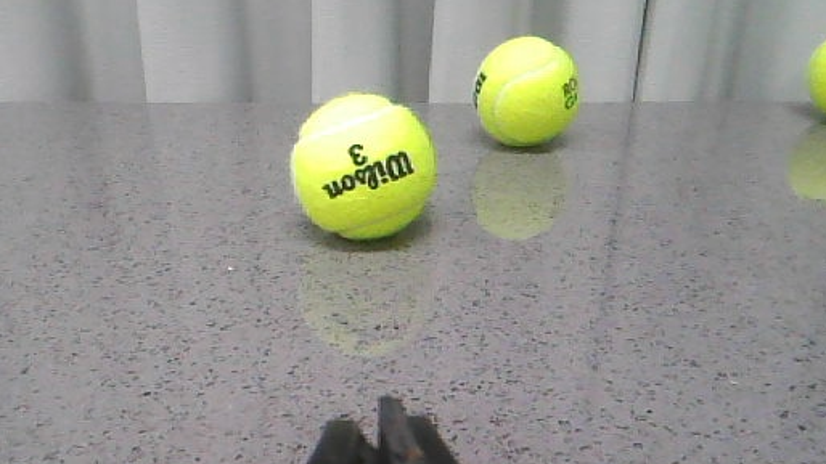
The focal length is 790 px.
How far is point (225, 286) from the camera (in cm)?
35.5
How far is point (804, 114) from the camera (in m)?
0.598
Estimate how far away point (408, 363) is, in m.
0.293
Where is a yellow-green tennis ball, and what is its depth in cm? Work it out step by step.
Position in the image: (363, 159)
Edges: (363, 93), (363, 238)
Span in pixels = 238 - 93 = 145 px
Actual span ≈ 7.0 cm
Distance from the camera = focal length · actual span / span in pixels = 790 · 7.0 / 145 = 38.1 cm
